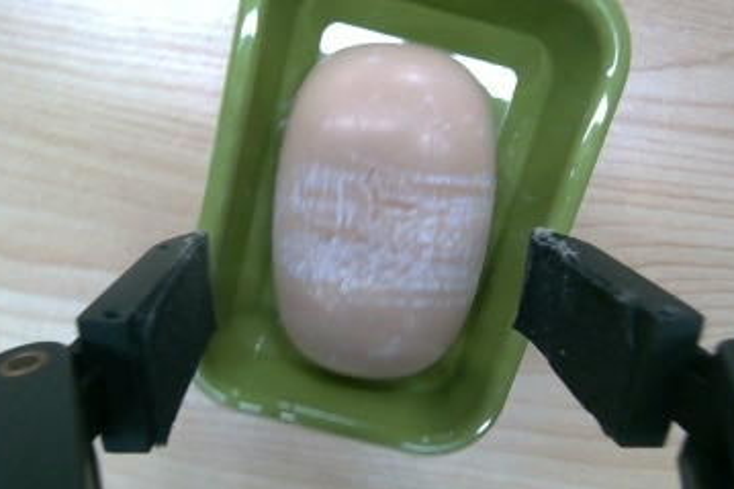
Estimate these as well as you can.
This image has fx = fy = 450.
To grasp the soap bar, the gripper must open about 2.1 inches.
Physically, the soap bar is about 3.3 inches in length.
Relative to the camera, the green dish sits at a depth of 4.7 inches.
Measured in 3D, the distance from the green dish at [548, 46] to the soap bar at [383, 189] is 2.7 inches.
